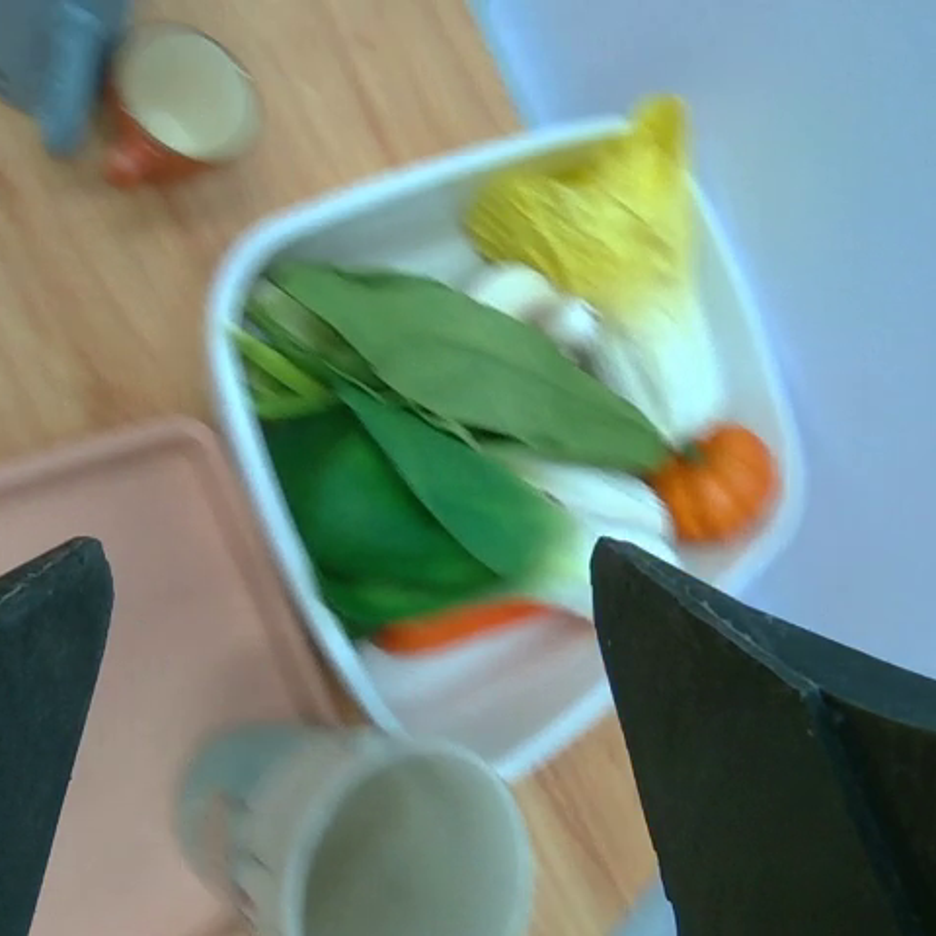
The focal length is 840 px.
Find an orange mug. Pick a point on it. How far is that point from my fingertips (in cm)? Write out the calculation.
Where the fingertips would meet: at (326, 564), depth ≈ 14.9 cm
Orange mug: at (182, 96), depth ≈ 37.2 cm
Ahead = object depth − fingertip depth = 37.2 − 14.9 = 22.3 cm
Right of the fingertips ≈ -7.4 cm
Down from the fingertips ≈ -18.2 cm
Straight-line distance = √(ahead² + right² + down²) = √(22.3² + (-7.4)² + (-18.2)²) = 29.7 cm
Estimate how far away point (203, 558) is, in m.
0.390
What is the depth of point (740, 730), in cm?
9.5
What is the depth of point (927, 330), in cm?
45.3
